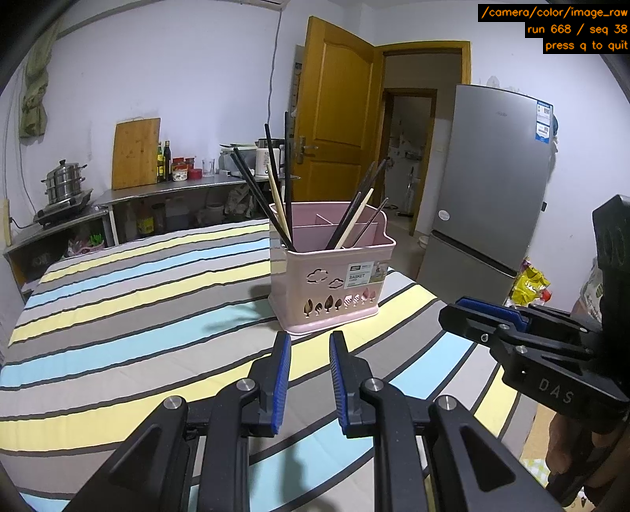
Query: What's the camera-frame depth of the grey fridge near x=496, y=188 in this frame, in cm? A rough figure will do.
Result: The estimated depth of the grey fridge near x=496, y=188 from the camera is 75 centimeters.
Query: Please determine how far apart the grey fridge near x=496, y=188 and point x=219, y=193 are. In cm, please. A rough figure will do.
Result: The direct distance between the grey fridge near x=496, y=188 and point x=219, y=193 works out to 162 centimeters.
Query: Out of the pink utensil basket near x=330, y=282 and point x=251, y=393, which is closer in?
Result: Between the pink utensil basket near x=330, y=282 and point x=251, y=393, the one closer to the camera is point x=251, y=393.
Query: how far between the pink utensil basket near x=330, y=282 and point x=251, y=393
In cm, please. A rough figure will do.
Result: The segment joining the pink utensil basket near x=330, y=282 and point x=251, y=393 has a length of 21 centimeters.
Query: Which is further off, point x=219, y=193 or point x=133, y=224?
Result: As for point x=219, y=193 and point x=133, y=224, the farther away is point x=219, y=193.
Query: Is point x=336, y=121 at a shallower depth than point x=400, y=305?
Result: Nope
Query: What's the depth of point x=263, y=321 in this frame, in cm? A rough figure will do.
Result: From where the picture was taken, point x=263, y=321 is about 30 centimeters away.
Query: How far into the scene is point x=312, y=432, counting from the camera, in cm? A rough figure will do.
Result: The distance from the camera to point x=312, y=432 is 18 centimeters.
